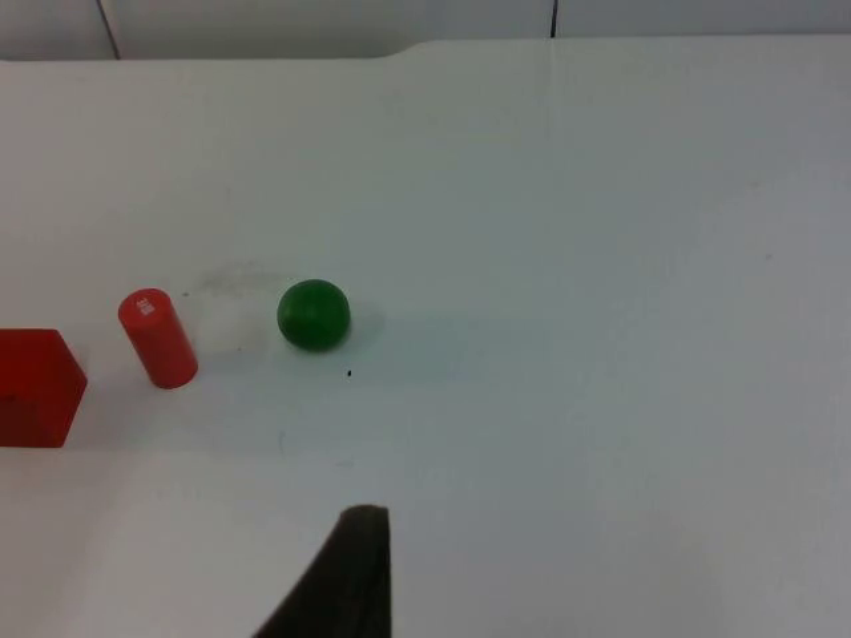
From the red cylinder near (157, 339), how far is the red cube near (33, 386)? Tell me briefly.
About 2.6 in apart.
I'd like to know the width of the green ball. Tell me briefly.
Around 1.7 in, I'd say.
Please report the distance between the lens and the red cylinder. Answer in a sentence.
The camera is 17.7 in from the red cylinder.
